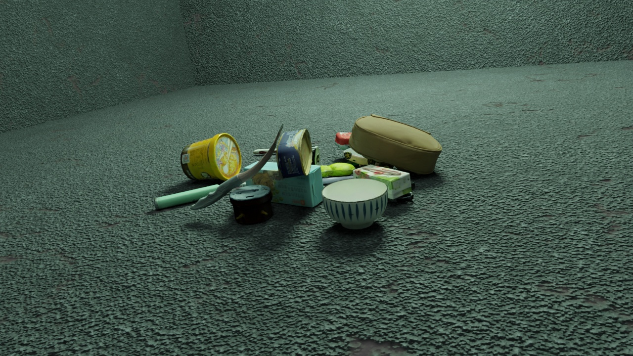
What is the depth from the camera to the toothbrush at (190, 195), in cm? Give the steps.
Edges: (154, 201), (218, 187)
True size across the line of sight ≈ 14.9 cm
Size in the image = √((218 - 154)² + (201 - 187)²) = 66 px
Focal length ≈ 450 px
Distance = focal length × true size / size in the image = 450 × 14.9 / 66 = 101.6 cm
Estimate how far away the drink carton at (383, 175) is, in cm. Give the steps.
Edges: (353, 176), (411, 188)
True size across the line of sight ≈ 11.9 cm
Size in the image = √((411 - 353)² + (188 - 176)²) = 59 px
Distance = focal length × true size / size in the image = 450 × 11.9 / 59 = 90.8 cm
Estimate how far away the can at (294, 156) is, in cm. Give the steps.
Edges: (294, 130), (294, 177)
True size across the line of sight ≈ 9.0 cm
Size in the image = 177 - 130 = 47 px
Distance = focal length × true size / size in the image = 450 × 9.0 / 47 = 86.2 cm
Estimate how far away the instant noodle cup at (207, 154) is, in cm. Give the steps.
Edges: (180, 156), (241, 156)
True size across the line of sight ≈ 15.4 cm
Size in the image = 241 - 180 = 61 px
Distance = focal length × true size / size in the image = 450 × 15.4 / 61 = 113.6 cm
